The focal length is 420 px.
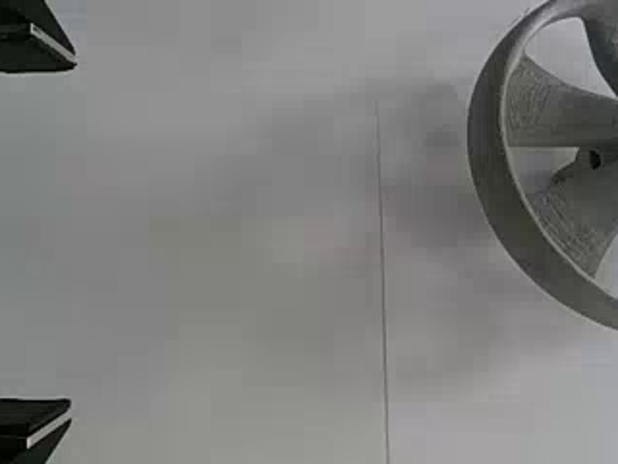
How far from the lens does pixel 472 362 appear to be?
405mm

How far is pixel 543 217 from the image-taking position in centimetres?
33.0

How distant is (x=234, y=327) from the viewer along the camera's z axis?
0.407 metres

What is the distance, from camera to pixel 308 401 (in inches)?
15.51

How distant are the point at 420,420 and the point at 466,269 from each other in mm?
151

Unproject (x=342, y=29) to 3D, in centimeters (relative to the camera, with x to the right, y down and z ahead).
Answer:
(3.7, -22.7, 47.1)

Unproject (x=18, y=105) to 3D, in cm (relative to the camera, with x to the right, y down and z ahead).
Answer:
(-32.7, -14.3, 44.6)

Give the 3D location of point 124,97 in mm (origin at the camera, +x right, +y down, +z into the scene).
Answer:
(-205, -149, 451)

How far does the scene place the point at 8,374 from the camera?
0.396 m

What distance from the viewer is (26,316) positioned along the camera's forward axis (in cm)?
40.8

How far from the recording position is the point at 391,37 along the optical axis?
1.544ft

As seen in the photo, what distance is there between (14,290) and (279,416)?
302mm

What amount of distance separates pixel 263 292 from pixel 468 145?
227 millimetres

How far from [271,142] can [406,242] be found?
0.176 m

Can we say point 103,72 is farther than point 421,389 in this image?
Yes

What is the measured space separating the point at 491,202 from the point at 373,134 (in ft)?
0.559

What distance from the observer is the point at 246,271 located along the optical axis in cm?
41.9

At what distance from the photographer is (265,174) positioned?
17.31 inches

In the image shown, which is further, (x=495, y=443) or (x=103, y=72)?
(x=103, y=72)

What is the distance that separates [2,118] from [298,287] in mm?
379

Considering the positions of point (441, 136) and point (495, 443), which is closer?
point (495, 443)
